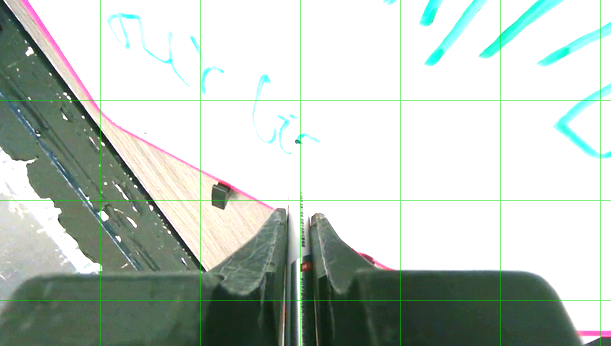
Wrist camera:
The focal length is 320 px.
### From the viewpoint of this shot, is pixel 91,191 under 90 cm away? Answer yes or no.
Yes

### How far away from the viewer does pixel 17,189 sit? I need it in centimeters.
35.4 cm

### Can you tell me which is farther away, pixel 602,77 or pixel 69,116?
Pixel 69,116

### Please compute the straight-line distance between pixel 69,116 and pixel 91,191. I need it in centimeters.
8.0 cm

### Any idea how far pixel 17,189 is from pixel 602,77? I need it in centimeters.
48.3 cm

